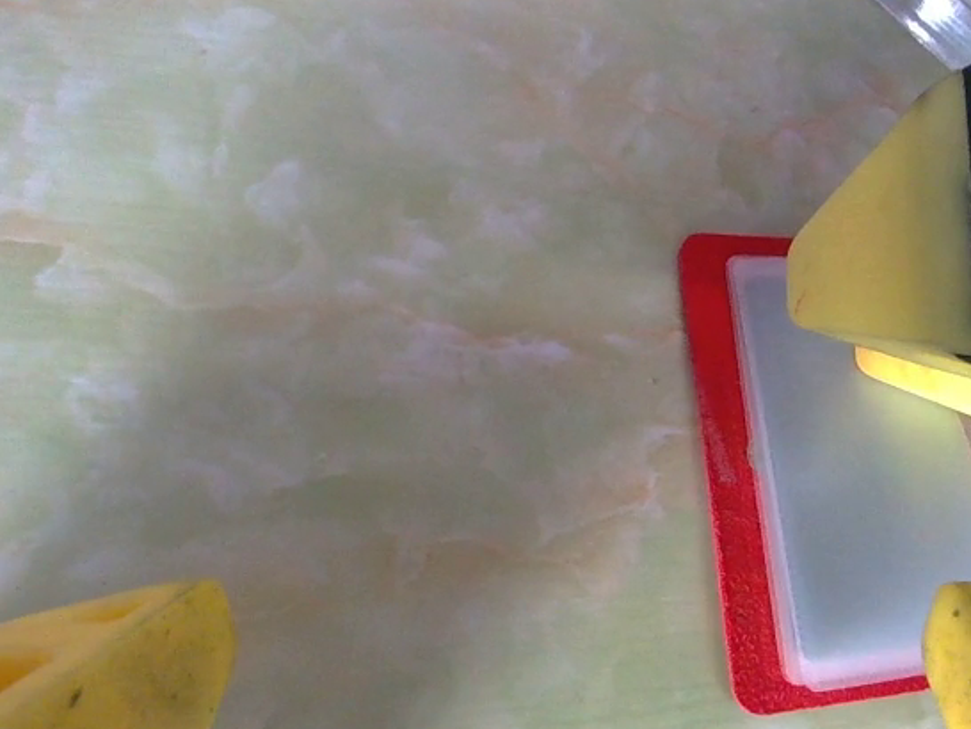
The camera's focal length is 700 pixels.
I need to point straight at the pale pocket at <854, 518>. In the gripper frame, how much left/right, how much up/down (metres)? It's 0.065 m right and 0.041 m down.
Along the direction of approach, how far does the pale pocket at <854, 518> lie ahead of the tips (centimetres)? Close to 5.7 cm.
